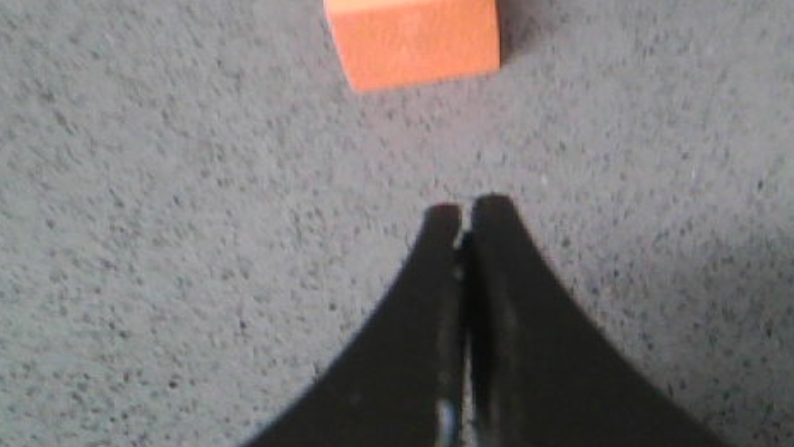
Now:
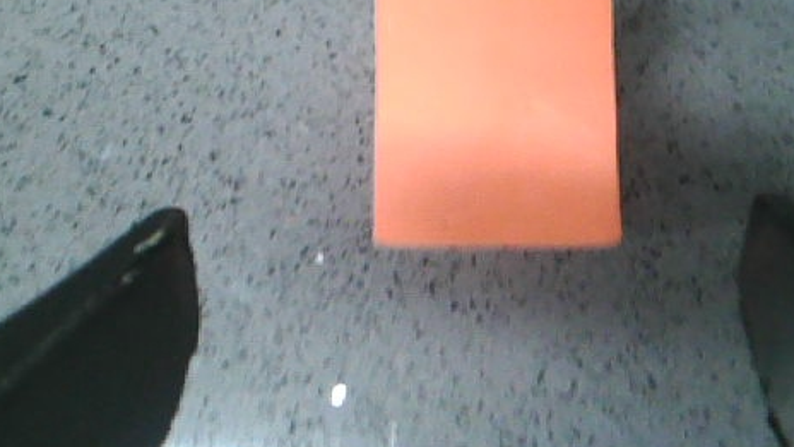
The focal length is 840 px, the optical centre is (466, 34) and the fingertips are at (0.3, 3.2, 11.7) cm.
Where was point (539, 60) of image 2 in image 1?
out of view
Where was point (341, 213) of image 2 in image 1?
[317, 82]
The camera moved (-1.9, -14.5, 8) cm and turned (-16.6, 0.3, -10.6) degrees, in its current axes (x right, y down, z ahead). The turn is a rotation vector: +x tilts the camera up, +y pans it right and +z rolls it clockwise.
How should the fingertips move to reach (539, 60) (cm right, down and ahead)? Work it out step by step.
In image 1: out of view, so can't triangulate
Estimated depth ≈ 20.8 cm
Right of the camera = (x - centre x) * depth / focal length = (539 - 466) * 20.8 / 840 = 1.8 cm
Down from the camera = (y - centre y) * depth / focal length = (60 - 34) * 20.8 / 840 = 0.6 cm
From the fingertips = (right, down, depth) - fingertips = (1.8, 0.6, 20.8) - (0.3, 3.2, 11.7) = (1.5, -2.6, 9.1) cm
If I closed now, would that point be between the fingertips? no
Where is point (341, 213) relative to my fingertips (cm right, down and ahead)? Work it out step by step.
In image 1: (317, 82)
Lens distortion: small
Corrected for the turn = (317, 82) rotated by (16.6, -0.3, 10.6) degrees = (324, -194)
Parallax in y = -194 - 213 = -407 px
Pixels from centre = -194 - 34 = -228 px
Depth = (focal length * move down - pixels from centre * move ahead) / parallax = (840 * (-14.5) - (-228) * 8) / (-407) = (-12180 - (-1824)) / (-407) = -10356 / (-407) = 25.4 cm
Right of the camera = (x - centre x) * depth / focal length = (341 - 466) * 25.4 / 840 = -3.8 cm
Down from the camera = (y - centre y) * depth / focal length = (213 - 34) * 25.4 / 840 = 5.4 cm
From the fingertips = (right, down, depth) - fingertips = (-3.8, 5.4, 25.4) - (0.3, 3.2, 11.7) = (-4.1, 2.2, 13.7) cm
If I closed now, would that point be between the fingertips? no
